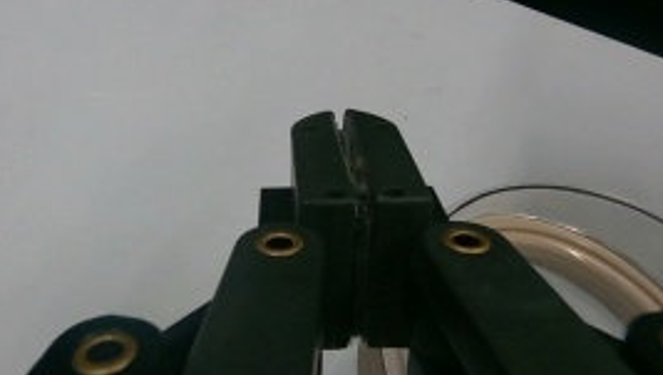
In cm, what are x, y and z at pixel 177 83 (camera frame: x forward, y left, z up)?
(28.2, 8.3, 5.6)

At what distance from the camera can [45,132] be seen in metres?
0.238

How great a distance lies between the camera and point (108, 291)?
0.646 feet

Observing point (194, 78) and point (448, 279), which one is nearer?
point (448, 279)

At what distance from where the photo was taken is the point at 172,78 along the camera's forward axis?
0.930 feet

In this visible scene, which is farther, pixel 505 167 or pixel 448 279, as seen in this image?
pixel 505 167

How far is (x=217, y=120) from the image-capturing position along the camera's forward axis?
27.1 centimetres

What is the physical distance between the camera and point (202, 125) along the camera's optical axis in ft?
0.870

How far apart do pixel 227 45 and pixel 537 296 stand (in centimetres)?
28.1

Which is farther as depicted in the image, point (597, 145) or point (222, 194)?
point (597, 145)

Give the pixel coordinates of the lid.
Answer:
[602, 242]

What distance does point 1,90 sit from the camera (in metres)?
0.248

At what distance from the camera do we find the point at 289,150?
26.9 centimetres

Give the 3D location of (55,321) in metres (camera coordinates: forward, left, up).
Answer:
(0.185, 0.097, -0.047)

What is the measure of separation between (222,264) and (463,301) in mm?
163

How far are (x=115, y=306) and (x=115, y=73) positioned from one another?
136 mm

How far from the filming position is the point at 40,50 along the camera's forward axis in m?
0.273

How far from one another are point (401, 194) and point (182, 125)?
0.197 metres
